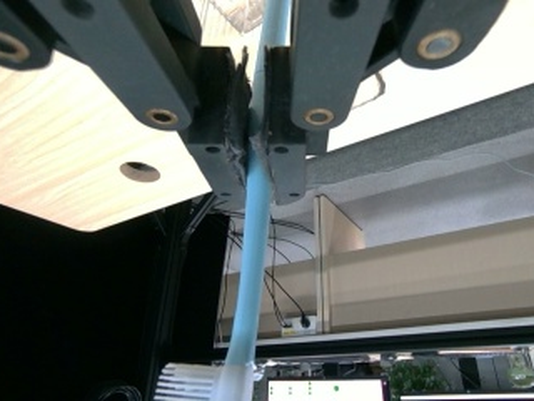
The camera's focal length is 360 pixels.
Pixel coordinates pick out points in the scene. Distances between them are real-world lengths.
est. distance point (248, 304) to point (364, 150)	1.54 m
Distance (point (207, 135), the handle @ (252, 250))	0.03 m
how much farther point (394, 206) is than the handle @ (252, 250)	1.90 m
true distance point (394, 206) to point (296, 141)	2.04 m
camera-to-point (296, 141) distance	0.08 m
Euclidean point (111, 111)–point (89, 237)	1.03 m
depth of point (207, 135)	0.08 m
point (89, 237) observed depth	1.28 m
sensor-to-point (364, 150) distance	1.54 m
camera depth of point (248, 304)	0.09 m
